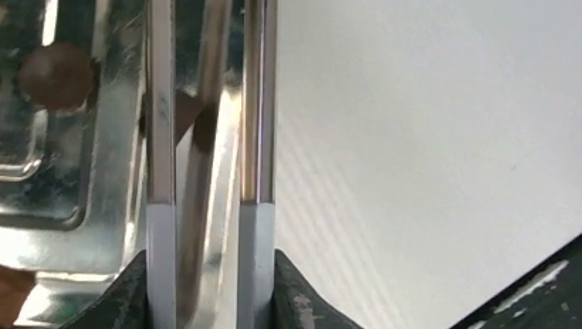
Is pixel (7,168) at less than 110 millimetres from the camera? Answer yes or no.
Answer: No.
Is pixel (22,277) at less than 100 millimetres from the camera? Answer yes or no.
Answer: No.
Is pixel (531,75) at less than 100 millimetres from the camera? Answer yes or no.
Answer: No.
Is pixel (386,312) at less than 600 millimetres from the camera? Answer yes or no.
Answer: Yes.
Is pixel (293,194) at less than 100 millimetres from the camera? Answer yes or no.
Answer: No.
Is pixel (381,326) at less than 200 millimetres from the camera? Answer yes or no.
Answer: No.
